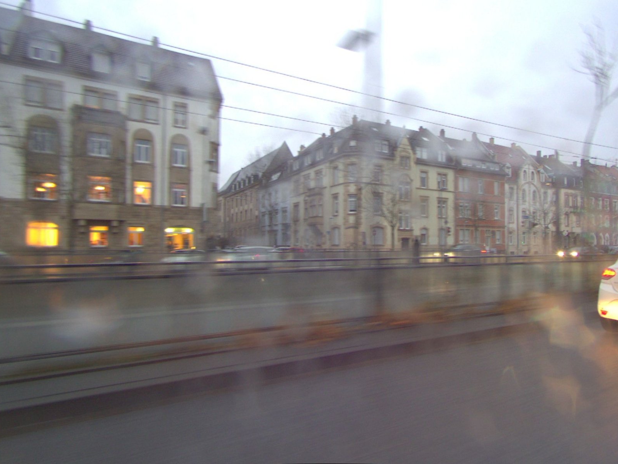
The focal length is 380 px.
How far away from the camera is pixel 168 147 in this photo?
35133 millimetres

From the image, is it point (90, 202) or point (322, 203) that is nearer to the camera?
point (90, 202)

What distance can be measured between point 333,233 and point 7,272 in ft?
119

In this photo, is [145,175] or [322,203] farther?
[322,203]

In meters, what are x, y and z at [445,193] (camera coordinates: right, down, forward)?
(18.80, -5.10, 51.07)

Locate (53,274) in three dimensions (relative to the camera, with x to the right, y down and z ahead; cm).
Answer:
(-904, 145, 1407)

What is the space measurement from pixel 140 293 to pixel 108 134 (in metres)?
32.8

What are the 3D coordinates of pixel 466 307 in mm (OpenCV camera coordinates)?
(2686, 1230, 6326)

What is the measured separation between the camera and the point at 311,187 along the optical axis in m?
49.7

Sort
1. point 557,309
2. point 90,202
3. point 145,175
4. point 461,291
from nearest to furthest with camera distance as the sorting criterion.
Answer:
point 461,291, point 557,309, point 90,202, point 145,175

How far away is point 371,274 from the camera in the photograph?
5.71 m

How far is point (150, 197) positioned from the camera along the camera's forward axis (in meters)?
34.4

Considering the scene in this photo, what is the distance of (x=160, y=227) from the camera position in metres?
34.7

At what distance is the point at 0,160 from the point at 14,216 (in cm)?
404

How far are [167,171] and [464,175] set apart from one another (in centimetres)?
3917

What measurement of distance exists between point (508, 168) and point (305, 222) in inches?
1316

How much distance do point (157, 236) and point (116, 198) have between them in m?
4.48

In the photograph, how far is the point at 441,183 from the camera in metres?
50.9

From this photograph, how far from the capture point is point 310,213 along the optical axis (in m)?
50.1

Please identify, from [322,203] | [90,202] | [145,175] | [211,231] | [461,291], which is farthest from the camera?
[322,203]

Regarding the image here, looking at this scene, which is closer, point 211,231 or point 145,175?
point 145,175

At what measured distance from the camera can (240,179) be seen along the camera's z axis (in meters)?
28.7

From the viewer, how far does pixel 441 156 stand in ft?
167
